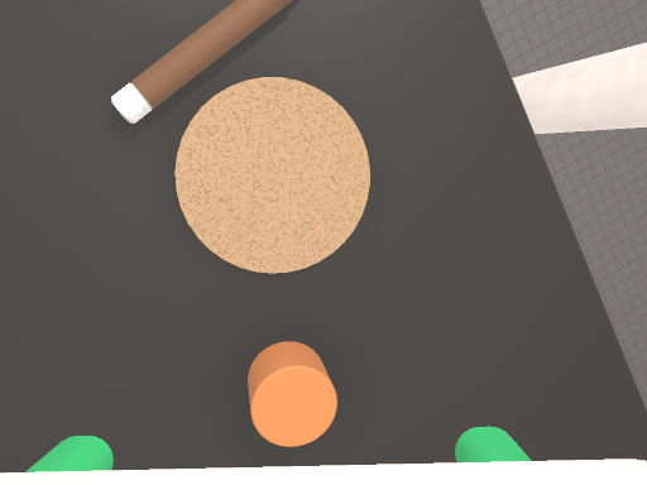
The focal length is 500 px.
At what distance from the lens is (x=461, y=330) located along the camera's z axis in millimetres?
261

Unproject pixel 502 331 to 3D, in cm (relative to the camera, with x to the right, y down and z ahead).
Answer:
(9.6, 4.8, 26.6)

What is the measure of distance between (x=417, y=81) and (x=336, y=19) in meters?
0.047

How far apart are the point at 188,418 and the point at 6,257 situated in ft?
0.358

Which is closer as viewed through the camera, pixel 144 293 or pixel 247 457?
pixel 144 293

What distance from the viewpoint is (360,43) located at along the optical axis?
8.88 inches

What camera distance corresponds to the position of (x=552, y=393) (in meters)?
0.279

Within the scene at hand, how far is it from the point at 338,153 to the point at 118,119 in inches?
3.78

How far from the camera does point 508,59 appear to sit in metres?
0.871

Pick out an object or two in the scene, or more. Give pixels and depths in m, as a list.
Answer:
- cylinder (291,394): 0.215 m
- coaster (272,174): 0.224 m
- marker (192,56): 0.201 m

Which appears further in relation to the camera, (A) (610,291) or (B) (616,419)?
(A) (610,291)

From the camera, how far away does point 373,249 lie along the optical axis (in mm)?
244

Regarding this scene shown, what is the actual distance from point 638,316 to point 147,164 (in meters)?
1.095

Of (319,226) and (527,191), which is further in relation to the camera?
(527,191)

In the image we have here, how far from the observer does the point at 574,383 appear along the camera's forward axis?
28.1 cm

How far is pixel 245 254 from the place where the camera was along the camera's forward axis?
0.748 feet

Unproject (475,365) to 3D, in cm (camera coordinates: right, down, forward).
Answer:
(8.1, 6.6, 26.6)

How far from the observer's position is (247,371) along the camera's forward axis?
24.2 centimetres
